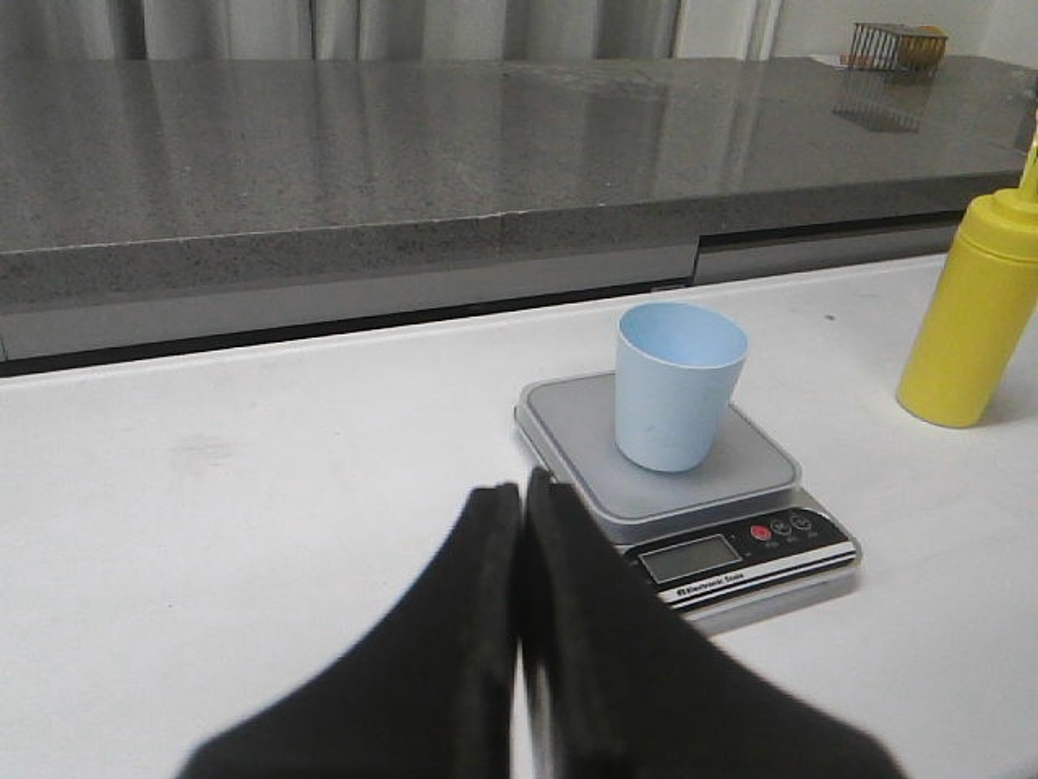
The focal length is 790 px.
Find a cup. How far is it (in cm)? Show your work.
Location: (678, 349)
Edges: (675, 472), (684, 303)
Size in the image = √((684 − 675)² + (472 − 303)²) = 169 px
Actual size ≈ 10.2 cm
Depth = focal length × actual size ÷ size in the image = 790 × 10.2 ÷ 169 = 47.7 cm
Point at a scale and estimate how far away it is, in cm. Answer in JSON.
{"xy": [725, 534], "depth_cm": 45.7}
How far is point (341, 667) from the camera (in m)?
0.071
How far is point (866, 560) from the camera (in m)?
0.475
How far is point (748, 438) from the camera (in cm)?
51.3
